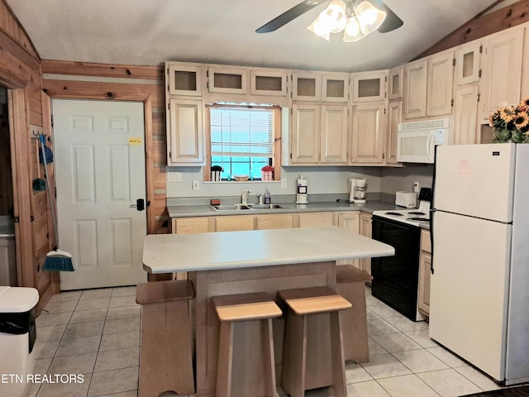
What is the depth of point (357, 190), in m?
4.770
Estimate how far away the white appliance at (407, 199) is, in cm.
428.5
